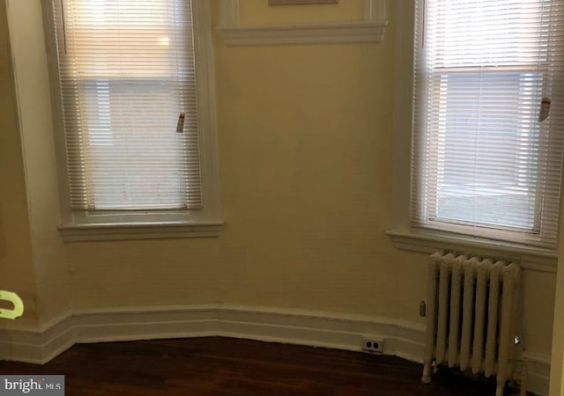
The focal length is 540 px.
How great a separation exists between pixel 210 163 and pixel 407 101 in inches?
44.4

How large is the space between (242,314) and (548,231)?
1717mm

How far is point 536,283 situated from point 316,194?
1.18 metres

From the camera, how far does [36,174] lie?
115 inches

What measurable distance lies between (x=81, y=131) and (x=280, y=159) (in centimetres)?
113

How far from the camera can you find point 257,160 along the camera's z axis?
305cm

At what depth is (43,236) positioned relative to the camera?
3008 mm

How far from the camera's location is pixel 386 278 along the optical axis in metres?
3.02

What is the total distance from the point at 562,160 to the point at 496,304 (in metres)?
0.71

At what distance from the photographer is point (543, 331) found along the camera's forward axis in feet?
8.51

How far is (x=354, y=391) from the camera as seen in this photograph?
2691 mm

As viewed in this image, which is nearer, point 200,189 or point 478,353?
point 478,353

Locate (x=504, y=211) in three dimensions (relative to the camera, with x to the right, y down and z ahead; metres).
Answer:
(1.07, 0.07, 2.62)

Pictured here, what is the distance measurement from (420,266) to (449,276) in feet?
0.79

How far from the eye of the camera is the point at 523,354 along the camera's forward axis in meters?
2.64

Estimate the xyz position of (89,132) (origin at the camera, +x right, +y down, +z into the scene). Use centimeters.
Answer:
(-108, -37, 307)

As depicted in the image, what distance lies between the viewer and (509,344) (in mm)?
2535

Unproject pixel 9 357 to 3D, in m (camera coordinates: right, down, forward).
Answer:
(-1.51, 0.89, 3.02)

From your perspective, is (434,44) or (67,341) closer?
(434,44)

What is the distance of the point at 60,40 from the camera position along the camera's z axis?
298 cm

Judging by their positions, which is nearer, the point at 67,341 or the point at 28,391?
the point at 28,391
